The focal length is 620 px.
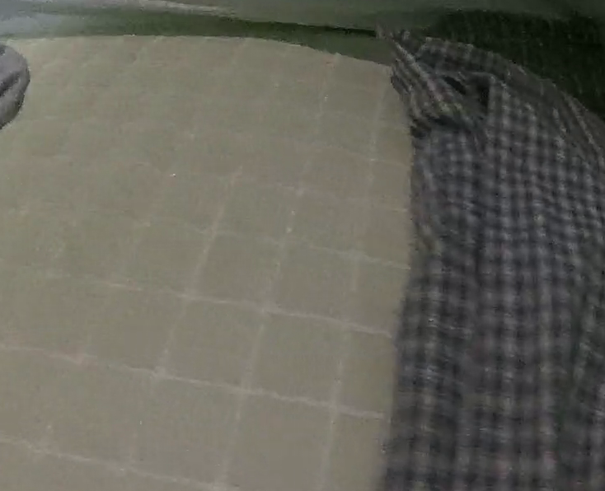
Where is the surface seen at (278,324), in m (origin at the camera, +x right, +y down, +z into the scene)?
(-0.011, 0.036, 0.277)

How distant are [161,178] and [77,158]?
0.205ft

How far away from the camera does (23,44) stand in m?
0.507

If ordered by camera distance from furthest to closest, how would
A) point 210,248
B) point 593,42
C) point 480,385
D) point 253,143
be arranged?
point 593,42, point 253,143, point 210,248, point 480,385

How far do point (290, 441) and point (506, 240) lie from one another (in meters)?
0.136

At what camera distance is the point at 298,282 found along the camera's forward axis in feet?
0.979

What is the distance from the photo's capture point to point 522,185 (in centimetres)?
30.7

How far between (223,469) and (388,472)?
0.208ft

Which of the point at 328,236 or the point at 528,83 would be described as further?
the point at 528,83

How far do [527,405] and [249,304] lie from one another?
0.439 feet

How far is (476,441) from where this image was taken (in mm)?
214

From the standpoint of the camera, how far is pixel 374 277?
0.305m

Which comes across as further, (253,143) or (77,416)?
(253,143)

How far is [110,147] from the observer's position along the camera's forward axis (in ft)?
1.242

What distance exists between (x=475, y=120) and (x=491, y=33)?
18.7 cm

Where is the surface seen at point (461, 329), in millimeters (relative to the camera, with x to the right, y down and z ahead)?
(67, 34, 253)

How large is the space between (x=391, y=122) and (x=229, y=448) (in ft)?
0.882

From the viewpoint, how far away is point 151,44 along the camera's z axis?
49.9cm

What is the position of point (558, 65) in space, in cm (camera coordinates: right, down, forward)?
(21.1, -16.1, 47.1)

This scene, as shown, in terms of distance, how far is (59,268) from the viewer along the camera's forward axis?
0.295m

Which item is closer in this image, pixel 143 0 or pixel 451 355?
pixel 451 355

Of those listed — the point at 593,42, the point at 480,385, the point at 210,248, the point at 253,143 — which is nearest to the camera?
the point at 480,385

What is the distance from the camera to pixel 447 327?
0.827 feet
